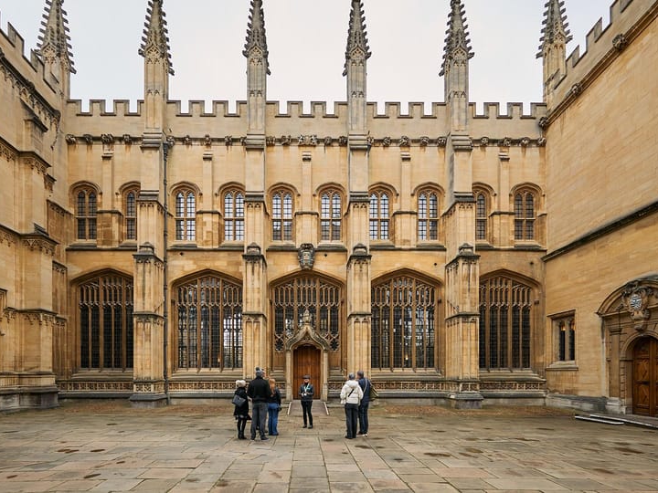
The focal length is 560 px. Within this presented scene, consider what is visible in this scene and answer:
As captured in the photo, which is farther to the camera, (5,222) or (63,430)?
(5,222)

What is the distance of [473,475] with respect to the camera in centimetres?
948

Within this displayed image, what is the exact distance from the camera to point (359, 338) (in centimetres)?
2317

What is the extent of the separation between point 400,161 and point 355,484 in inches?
748

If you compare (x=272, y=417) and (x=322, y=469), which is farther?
(x=272, y=417)

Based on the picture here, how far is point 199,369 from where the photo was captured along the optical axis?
2434 cm

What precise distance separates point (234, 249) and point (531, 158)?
46.8 feet

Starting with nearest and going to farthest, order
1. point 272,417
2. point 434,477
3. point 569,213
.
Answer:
point 434,477 < point 272,417 < point 569,213

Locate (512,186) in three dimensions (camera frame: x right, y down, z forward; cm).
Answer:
(839, -275, 2595)

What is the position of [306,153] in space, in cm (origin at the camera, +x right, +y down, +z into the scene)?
(-104, -426, 2570)

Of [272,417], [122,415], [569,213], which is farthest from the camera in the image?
[569,213]

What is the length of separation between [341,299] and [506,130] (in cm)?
1097

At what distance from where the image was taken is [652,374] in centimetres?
1806

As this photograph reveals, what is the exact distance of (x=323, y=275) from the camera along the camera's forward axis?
25.1 m

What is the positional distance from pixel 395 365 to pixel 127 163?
15150mm

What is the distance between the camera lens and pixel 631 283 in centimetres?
1846

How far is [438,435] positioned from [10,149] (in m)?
18.2

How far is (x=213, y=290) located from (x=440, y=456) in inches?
623

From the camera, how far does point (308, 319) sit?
931 inches

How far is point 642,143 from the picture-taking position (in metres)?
18.7

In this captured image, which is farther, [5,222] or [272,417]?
[5,222]

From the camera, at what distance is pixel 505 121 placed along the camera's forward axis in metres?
26.2

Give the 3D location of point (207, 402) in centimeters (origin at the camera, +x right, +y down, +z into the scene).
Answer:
(-512, 658, 2350)
